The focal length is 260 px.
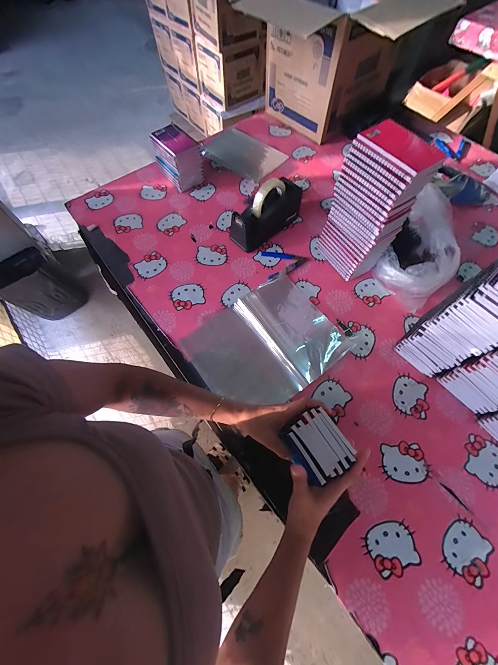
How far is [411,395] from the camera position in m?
0.564

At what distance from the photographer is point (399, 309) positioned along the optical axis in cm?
65.2

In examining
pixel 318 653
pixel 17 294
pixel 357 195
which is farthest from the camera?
pixel 17 294

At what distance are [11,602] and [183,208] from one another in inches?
33.81

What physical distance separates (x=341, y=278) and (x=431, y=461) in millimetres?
443

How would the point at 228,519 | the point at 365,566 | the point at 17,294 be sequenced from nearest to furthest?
the point at 365,566
the point at 228,519
the point at 17,294

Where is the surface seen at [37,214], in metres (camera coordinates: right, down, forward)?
(-1.756, -0.976, 2.197)

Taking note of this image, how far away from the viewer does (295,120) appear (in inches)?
39.05

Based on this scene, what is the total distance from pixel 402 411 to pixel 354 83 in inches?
40.44

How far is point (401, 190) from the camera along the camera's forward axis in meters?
0.457

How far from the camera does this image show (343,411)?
1.814ft

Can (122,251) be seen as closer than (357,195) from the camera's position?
No

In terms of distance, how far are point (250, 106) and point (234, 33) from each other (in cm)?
45.3

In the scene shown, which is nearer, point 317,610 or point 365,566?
point 365,566

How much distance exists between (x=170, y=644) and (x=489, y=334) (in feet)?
1.772

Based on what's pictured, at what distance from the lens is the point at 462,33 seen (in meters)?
1.535

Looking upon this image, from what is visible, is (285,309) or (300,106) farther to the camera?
(300,106)

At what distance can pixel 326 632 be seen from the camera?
1106 mm

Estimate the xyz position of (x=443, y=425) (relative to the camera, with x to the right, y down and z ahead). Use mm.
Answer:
(396, 189, 539)

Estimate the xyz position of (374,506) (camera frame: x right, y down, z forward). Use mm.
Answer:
(230, 317, 483)

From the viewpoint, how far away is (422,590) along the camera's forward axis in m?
0.432

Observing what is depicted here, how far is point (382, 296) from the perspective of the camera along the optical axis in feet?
2.205

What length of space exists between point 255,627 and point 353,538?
8.57 inches
